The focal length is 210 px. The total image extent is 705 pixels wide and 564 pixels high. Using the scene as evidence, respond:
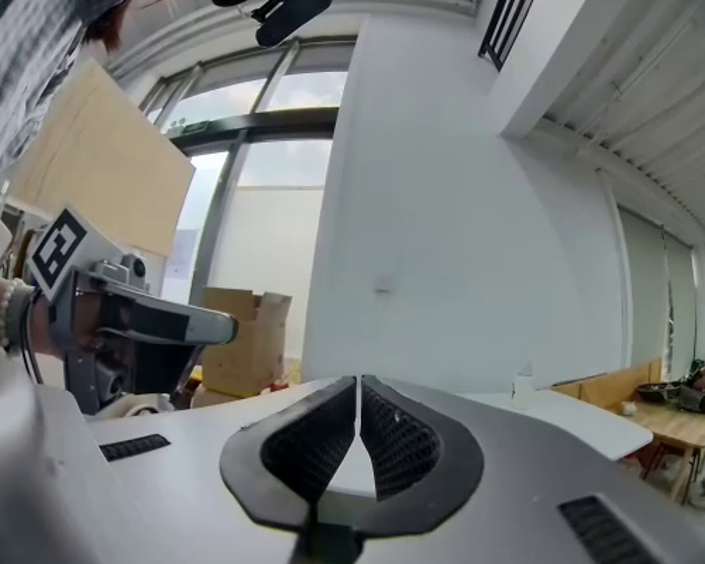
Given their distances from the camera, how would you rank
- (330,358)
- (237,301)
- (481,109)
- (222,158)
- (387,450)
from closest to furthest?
1. (387,450)
2. (237,301)
3. (330,358)
4. (481,109)
5. (222,158)

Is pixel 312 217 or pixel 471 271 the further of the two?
pixel 312 217

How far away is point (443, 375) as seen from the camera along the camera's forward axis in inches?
38.96

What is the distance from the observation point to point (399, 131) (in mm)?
1203

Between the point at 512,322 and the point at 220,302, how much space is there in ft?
4.689

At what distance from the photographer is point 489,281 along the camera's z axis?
41.12 inches

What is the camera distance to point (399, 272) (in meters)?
1.078

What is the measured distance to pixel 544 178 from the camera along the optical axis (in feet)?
3.653

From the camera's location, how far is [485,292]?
40.84 inches

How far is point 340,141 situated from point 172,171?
1.117 meters

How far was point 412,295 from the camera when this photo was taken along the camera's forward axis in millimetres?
1059

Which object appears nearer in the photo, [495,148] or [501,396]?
[501,396]

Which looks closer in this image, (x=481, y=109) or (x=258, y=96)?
(x=481, y=109)

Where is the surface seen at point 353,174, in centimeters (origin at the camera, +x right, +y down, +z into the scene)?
(0.3, -63.6, 117.2)

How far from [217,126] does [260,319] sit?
2.116 metres

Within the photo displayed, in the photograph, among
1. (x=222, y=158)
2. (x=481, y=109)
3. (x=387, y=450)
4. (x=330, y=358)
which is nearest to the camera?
(x=387, y=450)

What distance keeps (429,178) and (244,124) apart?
68.93 inches

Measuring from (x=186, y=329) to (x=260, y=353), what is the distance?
2.565ft

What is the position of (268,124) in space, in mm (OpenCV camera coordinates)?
(-753, -1392, 1562)

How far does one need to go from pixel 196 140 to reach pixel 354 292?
2.278 metres

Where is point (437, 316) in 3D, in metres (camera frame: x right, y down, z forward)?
(0.434, 0.178, 1.036)

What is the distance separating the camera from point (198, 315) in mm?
130

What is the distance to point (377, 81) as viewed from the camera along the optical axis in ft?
4.246
